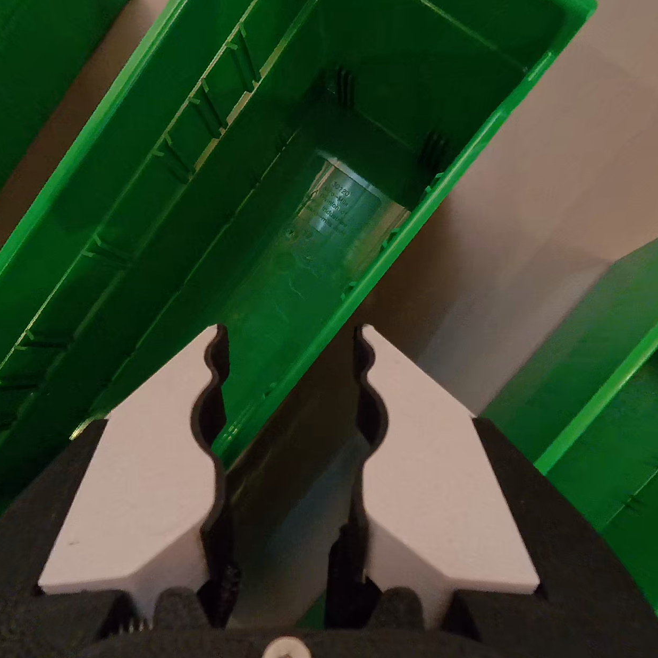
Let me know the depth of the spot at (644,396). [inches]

8.6

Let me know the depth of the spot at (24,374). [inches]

6.7

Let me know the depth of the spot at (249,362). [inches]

9.1

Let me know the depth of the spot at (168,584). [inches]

2.4

